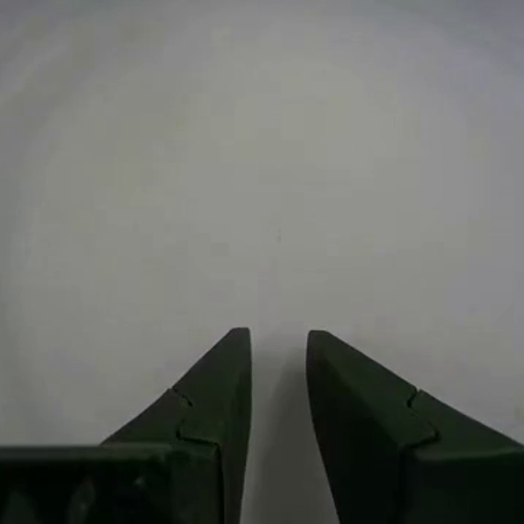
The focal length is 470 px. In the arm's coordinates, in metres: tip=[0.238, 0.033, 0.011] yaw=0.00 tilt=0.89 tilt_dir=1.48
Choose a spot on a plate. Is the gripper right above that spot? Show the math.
Plate: pixel (93, 181)
Spot straight below the gripper: (279, 353)
Offset right in the image ≈ -0.052 m
Offset up in the image ≈ 0.052 m
Image right, in the arm's axes = (cos(yaw), sin(yaw)) = (cos(0.00), sin(0.00)) = (1.000, 0.000)
Image up, in the arm's axes = (-sin(yaw), cos(yaw)) = (0.000, 1.000)
Move = offset right × image right + offset up × image up = -0.052 × (1.000, 0.000) + 0.052 × (0.000, 1.000) = (-0.052, 0.052) m
Target = tip + move = (0.238, 0.033) + (-0.052, 0.052) = (0.186, 0.085) m
Length of the move = √((-0.052)² + 0.052²) = 0.074 m
Lined up (within 0.02 m)? 0.074 ≥ 0.02, so no
